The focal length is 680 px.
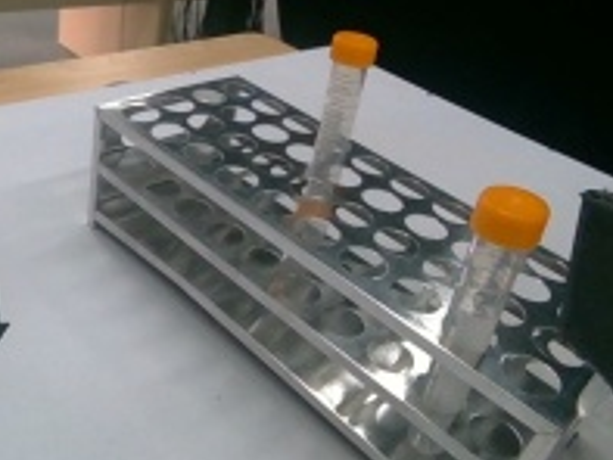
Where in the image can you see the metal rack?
(281, 259)

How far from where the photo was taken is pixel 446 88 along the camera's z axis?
1.33 m

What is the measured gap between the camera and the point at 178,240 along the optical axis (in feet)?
1.10

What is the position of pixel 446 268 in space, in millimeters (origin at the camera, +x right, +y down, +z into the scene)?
(53, 15, 276)

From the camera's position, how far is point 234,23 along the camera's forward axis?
1.60 m

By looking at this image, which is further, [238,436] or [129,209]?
[129,209]

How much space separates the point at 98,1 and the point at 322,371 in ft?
5.35

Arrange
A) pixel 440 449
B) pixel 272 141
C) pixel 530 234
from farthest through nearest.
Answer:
pixel 272 141, pixel 440 449, pixel 530 234

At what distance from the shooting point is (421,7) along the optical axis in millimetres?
1320

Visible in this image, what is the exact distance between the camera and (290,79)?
2.024 ft

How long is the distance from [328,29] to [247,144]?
125.0cm

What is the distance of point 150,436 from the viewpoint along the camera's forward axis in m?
0.26

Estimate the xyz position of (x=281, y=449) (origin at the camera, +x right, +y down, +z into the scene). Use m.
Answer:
(-0.011, 0.088, 0.274)

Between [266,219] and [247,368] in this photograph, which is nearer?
[266,219]

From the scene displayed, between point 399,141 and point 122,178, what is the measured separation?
0.28 metres

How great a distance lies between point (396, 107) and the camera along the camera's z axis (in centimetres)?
61.8

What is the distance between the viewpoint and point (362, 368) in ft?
0.86

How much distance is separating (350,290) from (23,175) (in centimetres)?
23.6
